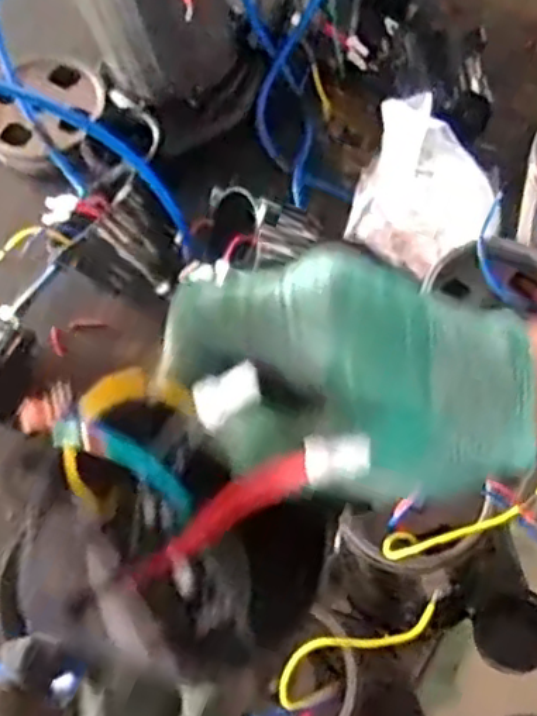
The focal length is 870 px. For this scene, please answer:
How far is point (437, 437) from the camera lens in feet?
0.94

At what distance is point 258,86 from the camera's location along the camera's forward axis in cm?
78.3

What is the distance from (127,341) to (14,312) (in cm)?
9.0

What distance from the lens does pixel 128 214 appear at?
0.70m

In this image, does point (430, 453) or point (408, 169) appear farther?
point (408, 169)

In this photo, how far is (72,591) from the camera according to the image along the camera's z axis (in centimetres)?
33.3

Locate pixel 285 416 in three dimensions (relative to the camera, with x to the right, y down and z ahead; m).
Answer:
(0.006, 0.020, 0.291)

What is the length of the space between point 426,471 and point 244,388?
7.2cm

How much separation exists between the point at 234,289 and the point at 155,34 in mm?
507

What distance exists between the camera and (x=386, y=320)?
11.18 inches

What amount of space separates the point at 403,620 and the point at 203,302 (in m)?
0.37

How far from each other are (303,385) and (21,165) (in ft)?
2.00

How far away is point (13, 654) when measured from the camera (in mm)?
313

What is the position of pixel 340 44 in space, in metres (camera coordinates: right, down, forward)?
(0.068, -0.280, 0.796)

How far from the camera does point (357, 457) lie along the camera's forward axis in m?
0.27

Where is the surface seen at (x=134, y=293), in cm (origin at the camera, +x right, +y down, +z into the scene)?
(-11.0, -5.2, 76.0)

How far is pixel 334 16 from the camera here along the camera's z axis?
0.81m

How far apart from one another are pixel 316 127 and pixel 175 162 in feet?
0.42

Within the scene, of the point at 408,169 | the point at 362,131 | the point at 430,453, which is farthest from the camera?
the point at 362,131

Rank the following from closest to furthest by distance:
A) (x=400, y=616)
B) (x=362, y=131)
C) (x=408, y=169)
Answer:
(x=400, y=616) < (x=408, y=169) < (x=362, y=131)

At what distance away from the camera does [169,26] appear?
0.74 metres

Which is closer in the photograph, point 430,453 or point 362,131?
point 430,453
